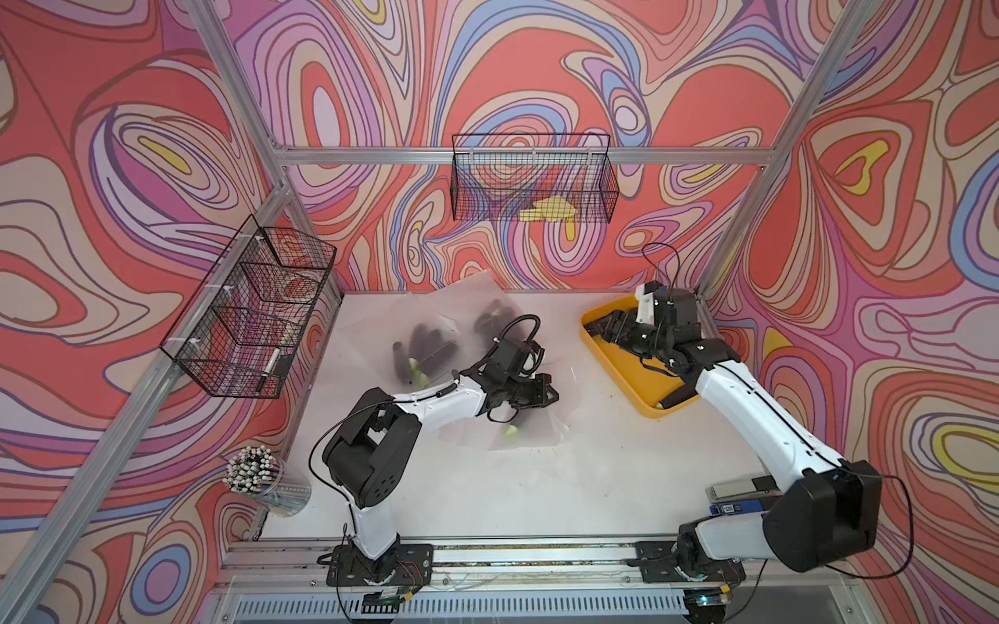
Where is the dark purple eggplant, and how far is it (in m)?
(400, 365), 1.019 m
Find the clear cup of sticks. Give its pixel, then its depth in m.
(257, 472), 0.693 m
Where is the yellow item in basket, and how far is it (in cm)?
(551, 209), 92.7 cm
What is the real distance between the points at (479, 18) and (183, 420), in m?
0.923
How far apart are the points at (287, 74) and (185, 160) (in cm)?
28.4
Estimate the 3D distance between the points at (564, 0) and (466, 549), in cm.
109.8
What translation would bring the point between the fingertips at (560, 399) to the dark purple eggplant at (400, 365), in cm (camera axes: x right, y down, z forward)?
-40.4, -6.3, 14.7
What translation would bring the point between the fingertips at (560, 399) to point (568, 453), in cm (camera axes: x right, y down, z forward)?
2.4, 13.1, 2.2
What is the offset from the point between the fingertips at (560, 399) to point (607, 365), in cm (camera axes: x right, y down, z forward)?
13.5, -6.9, 9.6
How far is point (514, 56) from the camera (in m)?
0.787
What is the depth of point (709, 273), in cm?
119.8
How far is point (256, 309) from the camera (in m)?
0.817
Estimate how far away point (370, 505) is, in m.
0.479
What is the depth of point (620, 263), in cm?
118.0
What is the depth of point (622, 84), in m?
0.826
